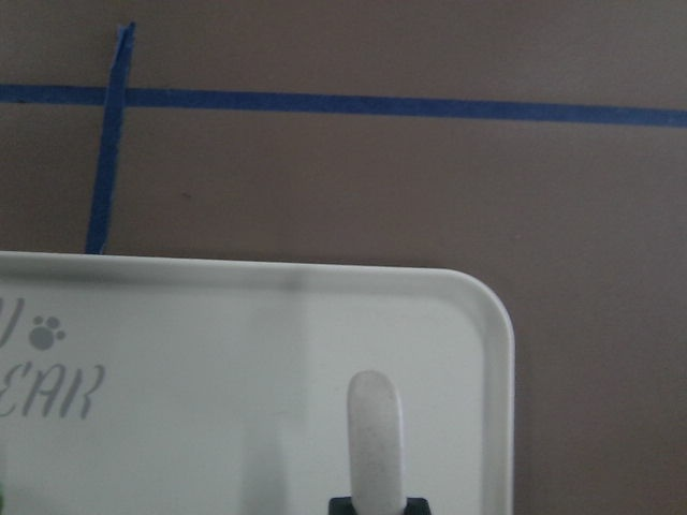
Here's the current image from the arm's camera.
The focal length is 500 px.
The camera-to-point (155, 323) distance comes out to two hundred thirty-two millimetres.
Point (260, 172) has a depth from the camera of two hundred forty-nine millimetres.
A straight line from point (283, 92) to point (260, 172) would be forty-four millimetres long.
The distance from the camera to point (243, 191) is two hundred forty-seven millimetres.
